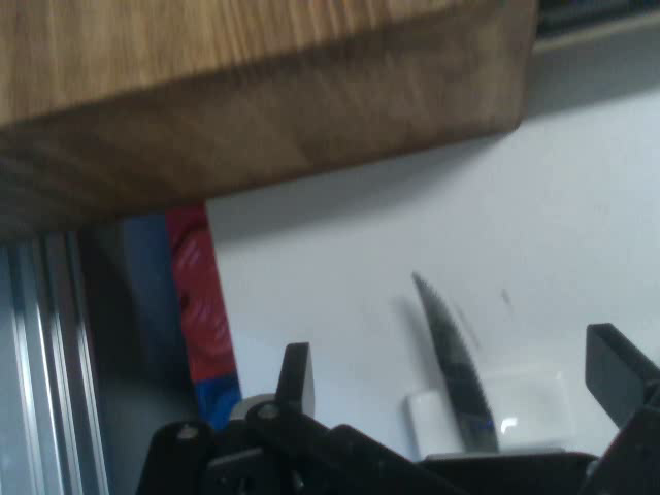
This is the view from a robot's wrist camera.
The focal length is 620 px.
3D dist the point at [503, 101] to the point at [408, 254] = 9.2 cm
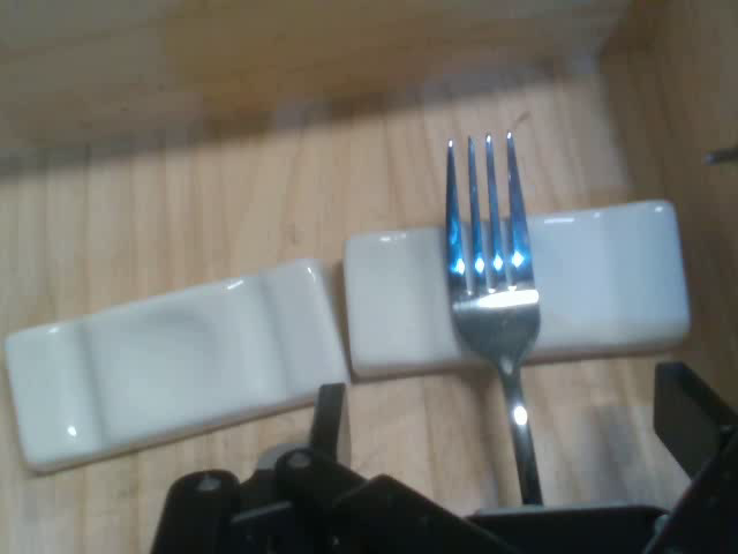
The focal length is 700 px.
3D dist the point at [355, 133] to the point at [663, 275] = 11.6 cm
